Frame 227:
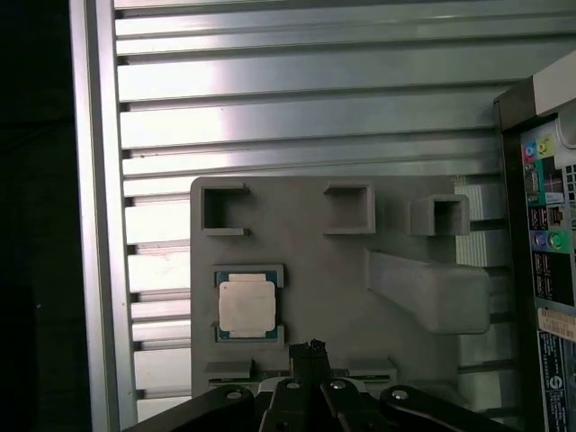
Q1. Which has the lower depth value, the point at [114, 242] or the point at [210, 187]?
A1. point at [210, 187]

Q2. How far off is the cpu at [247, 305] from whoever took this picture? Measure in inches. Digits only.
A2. 10.8

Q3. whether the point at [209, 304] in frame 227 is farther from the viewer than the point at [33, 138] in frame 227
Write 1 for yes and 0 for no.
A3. 0

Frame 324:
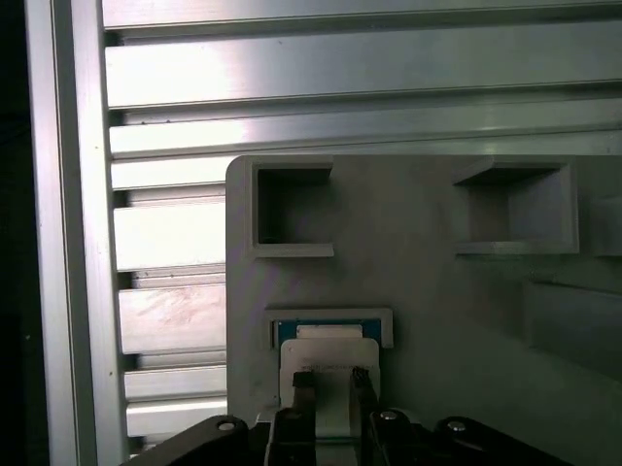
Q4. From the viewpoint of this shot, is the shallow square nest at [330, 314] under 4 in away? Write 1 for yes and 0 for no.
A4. 0

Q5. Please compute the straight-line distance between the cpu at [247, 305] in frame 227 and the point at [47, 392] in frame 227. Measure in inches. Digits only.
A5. 47.2

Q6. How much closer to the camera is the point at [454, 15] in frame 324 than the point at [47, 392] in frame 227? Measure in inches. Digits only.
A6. 35.9

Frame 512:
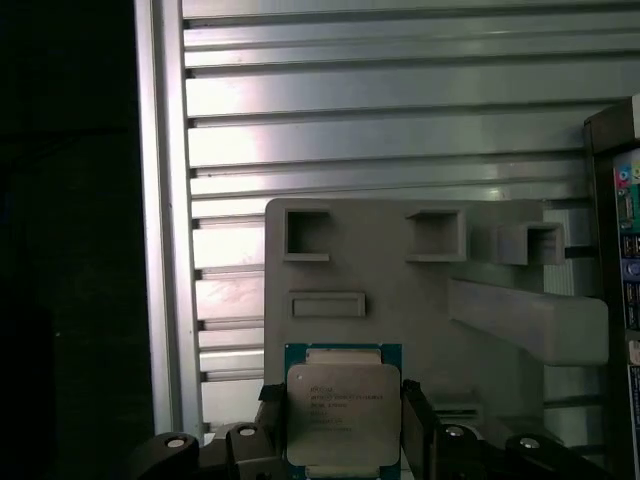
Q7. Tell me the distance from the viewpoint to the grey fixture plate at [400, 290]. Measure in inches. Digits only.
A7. 12.0

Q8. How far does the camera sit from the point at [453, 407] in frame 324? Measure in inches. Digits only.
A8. 7.2

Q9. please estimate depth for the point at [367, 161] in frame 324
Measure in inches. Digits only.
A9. 7.2

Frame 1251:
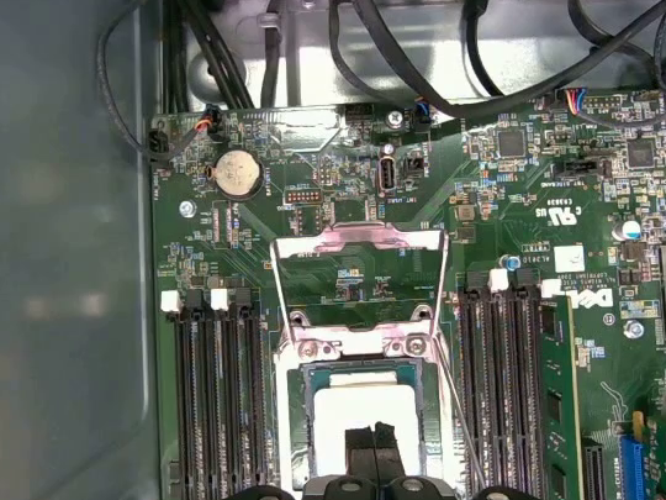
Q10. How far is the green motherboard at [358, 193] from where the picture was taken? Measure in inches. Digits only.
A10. 8.6

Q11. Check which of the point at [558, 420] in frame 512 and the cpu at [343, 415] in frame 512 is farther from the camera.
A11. point at [558, 420] in frame 512

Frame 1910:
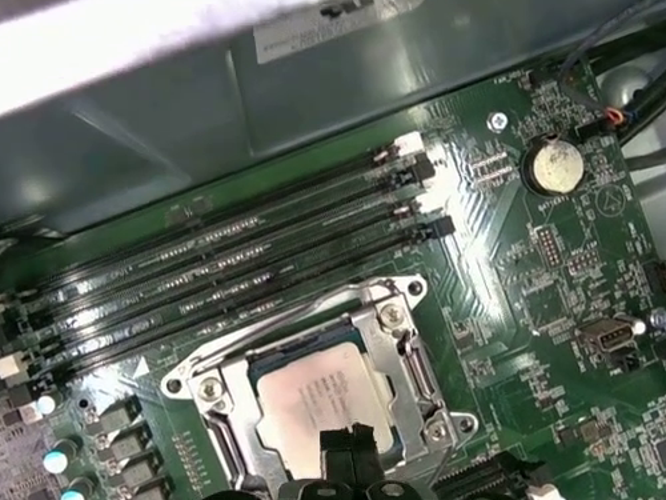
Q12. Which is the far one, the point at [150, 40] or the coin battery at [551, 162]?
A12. coin battery at [551, 162]

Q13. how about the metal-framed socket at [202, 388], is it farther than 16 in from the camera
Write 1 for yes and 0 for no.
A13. 0

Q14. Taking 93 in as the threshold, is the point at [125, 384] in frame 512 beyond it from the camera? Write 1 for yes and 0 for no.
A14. 0

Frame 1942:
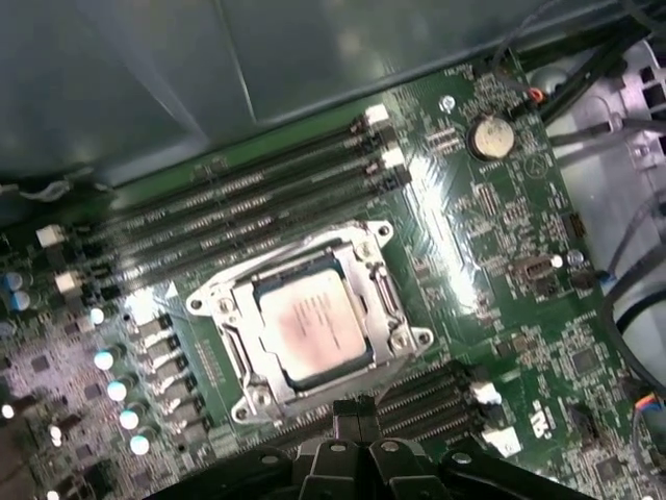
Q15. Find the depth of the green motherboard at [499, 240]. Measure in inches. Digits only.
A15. 8.1

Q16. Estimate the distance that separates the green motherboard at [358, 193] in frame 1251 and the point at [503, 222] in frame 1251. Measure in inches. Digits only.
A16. 2.6

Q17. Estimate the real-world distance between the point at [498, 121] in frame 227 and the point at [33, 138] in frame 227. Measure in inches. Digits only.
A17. 51.2

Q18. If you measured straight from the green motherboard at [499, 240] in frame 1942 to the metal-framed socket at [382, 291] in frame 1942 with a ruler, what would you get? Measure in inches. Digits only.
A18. 2.6

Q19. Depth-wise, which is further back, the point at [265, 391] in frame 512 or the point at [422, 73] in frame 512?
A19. point at [422, 73] in frame 512

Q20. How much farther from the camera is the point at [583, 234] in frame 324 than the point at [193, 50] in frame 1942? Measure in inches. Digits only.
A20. 3.0

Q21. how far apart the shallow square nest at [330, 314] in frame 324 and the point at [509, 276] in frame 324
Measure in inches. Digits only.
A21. 3.5

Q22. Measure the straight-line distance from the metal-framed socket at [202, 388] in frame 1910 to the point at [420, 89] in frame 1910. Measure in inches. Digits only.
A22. 5.0

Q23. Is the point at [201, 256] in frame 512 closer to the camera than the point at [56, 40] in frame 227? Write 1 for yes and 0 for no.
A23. 1

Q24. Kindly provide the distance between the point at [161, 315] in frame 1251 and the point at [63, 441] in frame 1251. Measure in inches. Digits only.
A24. 2.9

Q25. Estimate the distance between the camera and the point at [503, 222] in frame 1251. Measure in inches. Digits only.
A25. 8.5

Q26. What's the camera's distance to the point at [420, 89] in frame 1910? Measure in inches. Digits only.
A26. 6.9

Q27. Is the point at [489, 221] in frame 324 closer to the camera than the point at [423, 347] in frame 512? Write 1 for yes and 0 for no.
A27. 1

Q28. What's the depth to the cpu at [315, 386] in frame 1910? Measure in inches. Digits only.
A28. 7.3

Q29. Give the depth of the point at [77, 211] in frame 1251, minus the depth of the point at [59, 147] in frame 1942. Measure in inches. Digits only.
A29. 1.0

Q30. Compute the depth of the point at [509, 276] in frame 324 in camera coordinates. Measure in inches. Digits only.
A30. 7.2

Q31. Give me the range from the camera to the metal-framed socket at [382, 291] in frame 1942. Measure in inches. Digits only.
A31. 7.6

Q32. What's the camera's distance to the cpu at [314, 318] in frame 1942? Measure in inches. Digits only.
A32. 7.4

